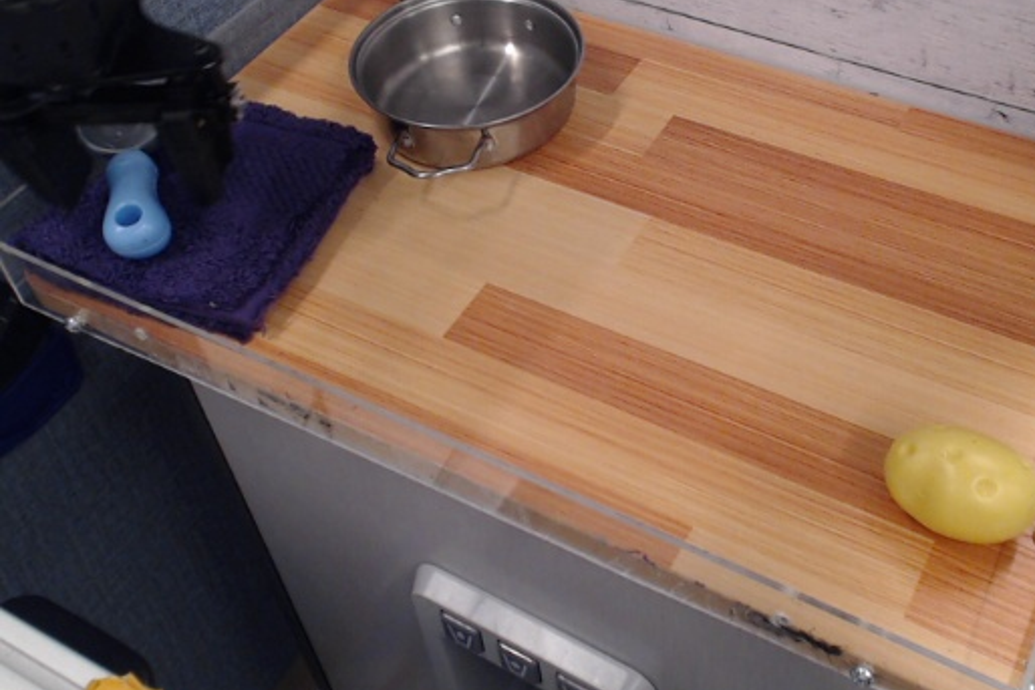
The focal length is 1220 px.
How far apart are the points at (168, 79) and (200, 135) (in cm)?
2.2
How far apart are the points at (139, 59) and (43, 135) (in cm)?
6.1
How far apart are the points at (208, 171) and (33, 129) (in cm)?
6.3
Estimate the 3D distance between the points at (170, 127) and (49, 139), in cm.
6.2
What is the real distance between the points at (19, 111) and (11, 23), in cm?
5.0
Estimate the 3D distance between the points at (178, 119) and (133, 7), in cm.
4.7
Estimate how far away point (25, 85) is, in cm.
40.7
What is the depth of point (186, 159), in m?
0.428
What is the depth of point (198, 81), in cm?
42.0
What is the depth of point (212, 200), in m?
0.447
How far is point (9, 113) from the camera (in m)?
0.423
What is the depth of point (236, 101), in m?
0.425
